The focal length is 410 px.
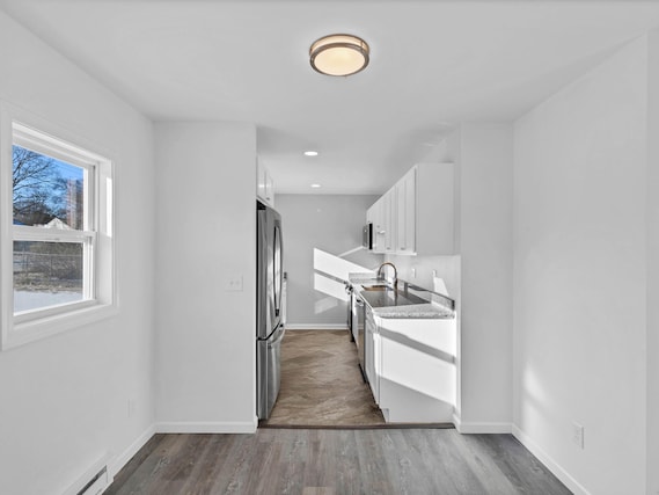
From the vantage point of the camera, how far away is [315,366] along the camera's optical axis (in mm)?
5104

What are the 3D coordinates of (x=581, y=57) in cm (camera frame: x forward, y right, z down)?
(221, 135, -102)

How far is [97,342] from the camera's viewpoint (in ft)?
8.18

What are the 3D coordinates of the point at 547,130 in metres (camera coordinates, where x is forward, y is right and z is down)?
(2.81, 1.48, -0.80)

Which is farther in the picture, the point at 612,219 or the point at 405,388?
the point at 405,388

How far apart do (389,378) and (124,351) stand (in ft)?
6.69

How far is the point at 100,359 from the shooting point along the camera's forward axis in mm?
2517

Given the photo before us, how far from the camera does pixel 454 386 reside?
3.43 m

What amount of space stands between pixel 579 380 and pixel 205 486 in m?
2.36

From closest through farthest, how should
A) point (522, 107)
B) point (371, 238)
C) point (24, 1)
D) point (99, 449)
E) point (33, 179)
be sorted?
1. point (24, 1)
2. point (33, 179)
3. point (99, 449)
4. point (522, 107)
5. point (371, 238)

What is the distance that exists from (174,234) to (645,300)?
307 cm

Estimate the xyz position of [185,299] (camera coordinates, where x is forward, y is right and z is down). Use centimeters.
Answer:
(328, -115, 42)

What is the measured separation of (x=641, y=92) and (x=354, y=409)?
310 centimetres

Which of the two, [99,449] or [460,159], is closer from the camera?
[99,449]

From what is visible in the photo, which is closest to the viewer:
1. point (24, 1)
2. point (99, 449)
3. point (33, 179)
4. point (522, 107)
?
point (24, 1)

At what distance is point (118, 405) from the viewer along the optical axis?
2734 millimetres

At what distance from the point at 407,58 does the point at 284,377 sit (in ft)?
12.1

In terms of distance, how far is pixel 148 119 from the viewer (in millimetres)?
3205

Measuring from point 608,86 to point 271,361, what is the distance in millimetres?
3084

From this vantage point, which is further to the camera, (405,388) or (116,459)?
(405,388)

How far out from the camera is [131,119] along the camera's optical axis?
9.60 feet

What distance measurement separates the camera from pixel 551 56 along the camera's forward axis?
2194mm

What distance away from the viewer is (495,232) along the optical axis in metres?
3.30
